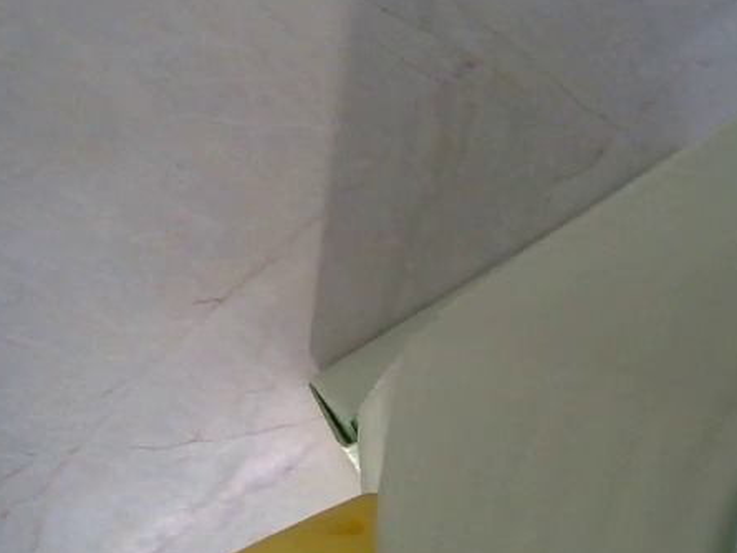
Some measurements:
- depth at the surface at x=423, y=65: 0.18m
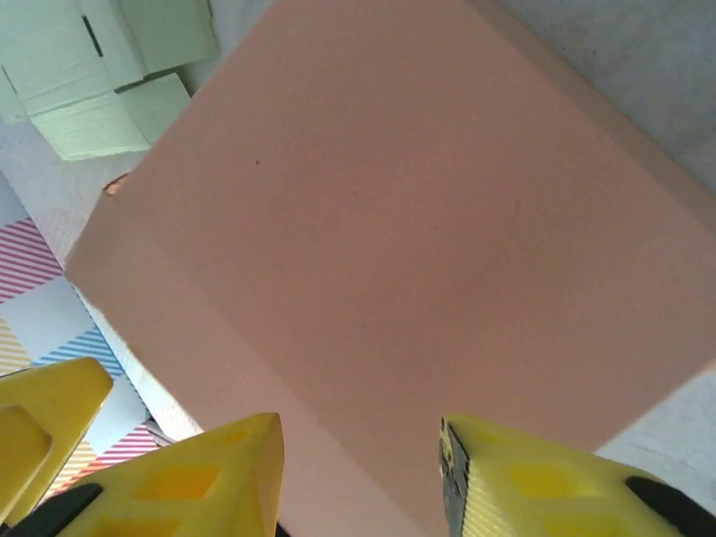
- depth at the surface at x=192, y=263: 0.13m
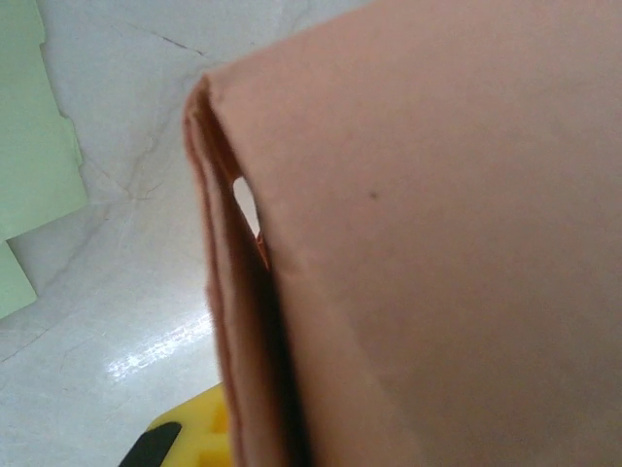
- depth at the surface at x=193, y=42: 0.16m
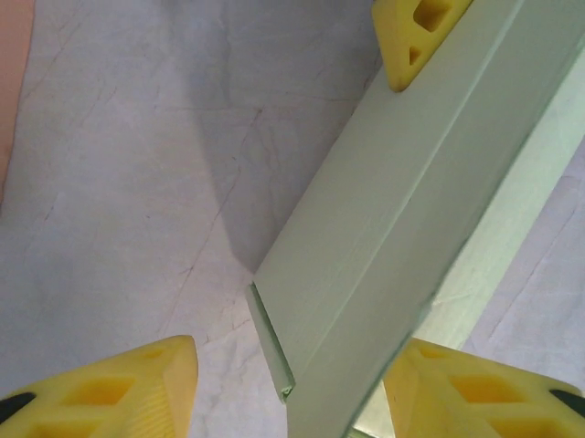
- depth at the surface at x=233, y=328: 0.19m
